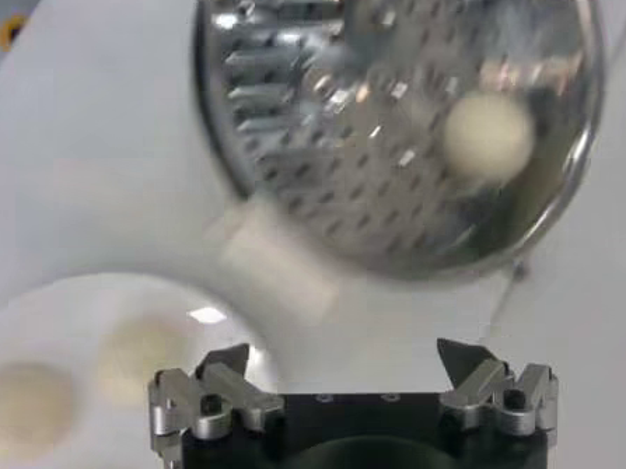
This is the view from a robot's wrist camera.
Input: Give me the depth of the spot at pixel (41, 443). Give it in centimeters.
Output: 41.9
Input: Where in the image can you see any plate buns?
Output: (147, 354)
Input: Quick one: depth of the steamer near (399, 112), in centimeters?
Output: 36.6
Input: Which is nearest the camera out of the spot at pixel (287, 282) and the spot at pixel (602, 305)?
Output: spot at pixel (287, 282)
